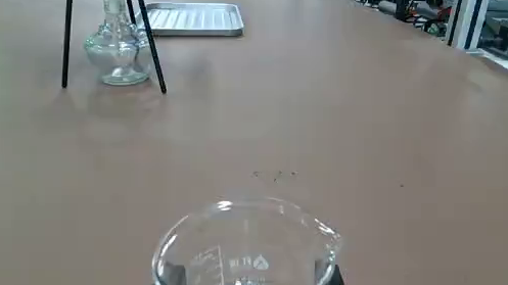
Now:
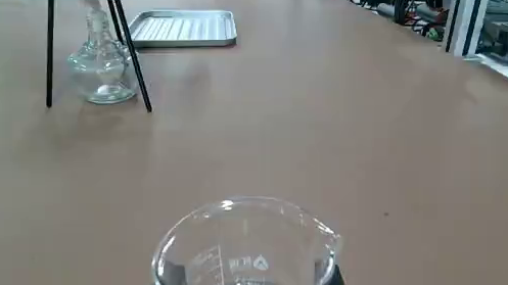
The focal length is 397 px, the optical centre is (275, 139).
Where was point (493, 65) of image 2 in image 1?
[494, 59]
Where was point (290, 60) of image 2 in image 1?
[297, 50]
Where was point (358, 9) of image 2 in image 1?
[359, 6]
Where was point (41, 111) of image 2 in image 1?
[54, 94]
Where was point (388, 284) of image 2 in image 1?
[409, 246]
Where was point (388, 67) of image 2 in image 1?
[393, 59]
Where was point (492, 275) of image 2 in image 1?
[505, 239]
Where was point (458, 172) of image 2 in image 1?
[467, 151]
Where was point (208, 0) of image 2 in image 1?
out of view
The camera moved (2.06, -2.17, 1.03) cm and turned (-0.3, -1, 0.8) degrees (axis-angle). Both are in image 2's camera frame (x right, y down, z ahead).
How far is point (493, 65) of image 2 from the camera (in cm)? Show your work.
Match in image 1: (494, 59)
Lens distortion: small
Corrected for the turn = (494, 59) rotated by (0.3, 1, -0.8) degrees = (502, 53)
Shift in y = 53 - 65 = -12 px
Pixels from centre = 53 - 139 = -86 px
Depth = (focal length * move down - pixels from centre * move ahead) / shift = (397 * (-2.17) - (-86) * 1.03) / (-12) = (-861.49 - (-88.58)) / (-12) = -772.91 / (-12) = 64.4 cm
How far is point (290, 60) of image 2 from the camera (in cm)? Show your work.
Match in image 1: (297, 50)
Lens distortion: small
Corrected for the turn = (297, 50) rotated by (0.3, 1, -0.8) degrees = (303, 47)
Shift in x = 303 - 290 = 13 px
Pixels from centre = 303 - 275 = 28 px
Depth = (focal length * move right - pixels from centre * move ahead) / shift = (397 * 2.06 - 28 * 1.03) / 13 = (817.82 - 28.84) / 13 = 788.98 / 13 = 60.7 cm
